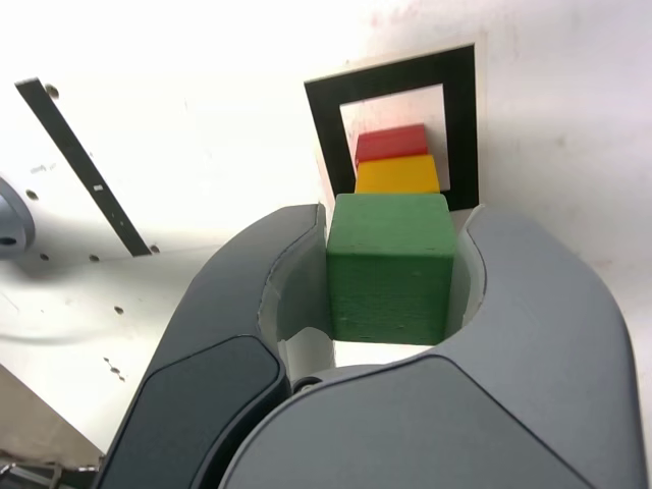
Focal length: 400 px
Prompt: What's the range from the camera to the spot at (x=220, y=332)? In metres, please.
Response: 0.076m

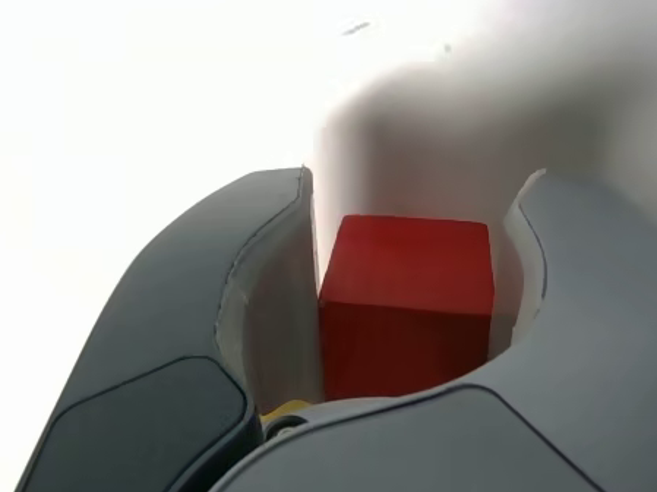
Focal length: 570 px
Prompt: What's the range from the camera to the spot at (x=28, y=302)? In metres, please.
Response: 0.241m

